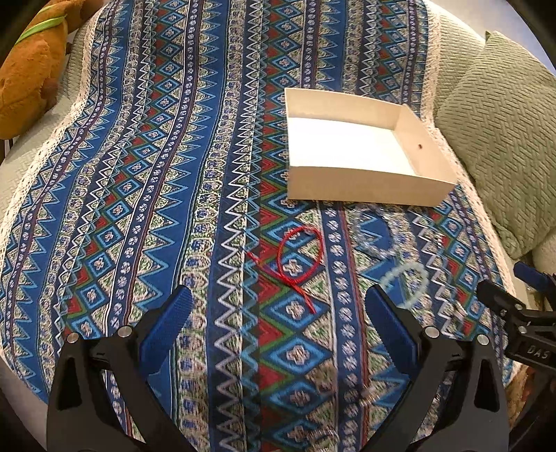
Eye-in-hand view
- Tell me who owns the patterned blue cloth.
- I can't tell who owns the cloth from this photo.
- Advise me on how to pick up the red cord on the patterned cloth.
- Pinch the thin cord gently from above, taking care not to grab the cloth beneath it.
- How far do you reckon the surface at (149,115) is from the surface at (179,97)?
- 6 cm
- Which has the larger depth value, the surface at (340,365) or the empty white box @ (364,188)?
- the empty white box @ (364,188)
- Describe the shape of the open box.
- It is a shallow rectangular box with an open top.
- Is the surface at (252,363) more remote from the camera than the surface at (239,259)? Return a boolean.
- false
